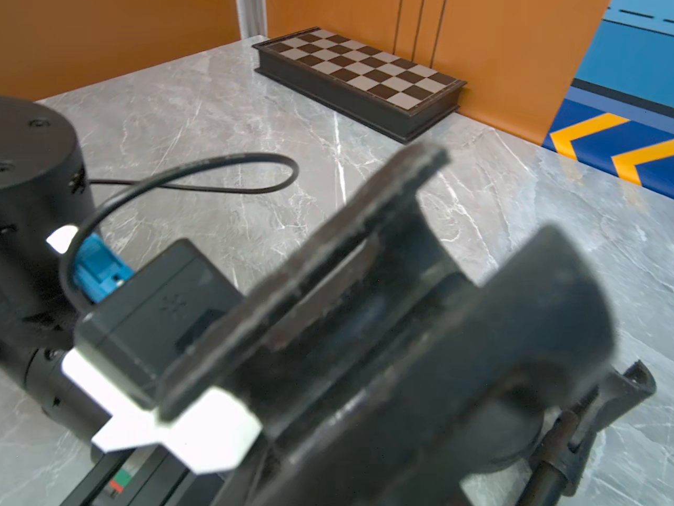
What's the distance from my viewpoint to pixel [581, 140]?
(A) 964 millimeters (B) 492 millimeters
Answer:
(B)
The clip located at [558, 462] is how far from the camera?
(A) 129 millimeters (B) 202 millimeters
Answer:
(B)
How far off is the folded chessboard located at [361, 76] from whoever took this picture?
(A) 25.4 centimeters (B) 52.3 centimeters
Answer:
(B)
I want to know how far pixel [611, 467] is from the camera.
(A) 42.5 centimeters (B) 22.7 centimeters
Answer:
(B)
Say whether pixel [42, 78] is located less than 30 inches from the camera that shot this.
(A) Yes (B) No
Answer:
(A)
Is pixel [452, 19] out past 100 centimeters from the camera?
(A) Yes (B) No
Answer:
(B)
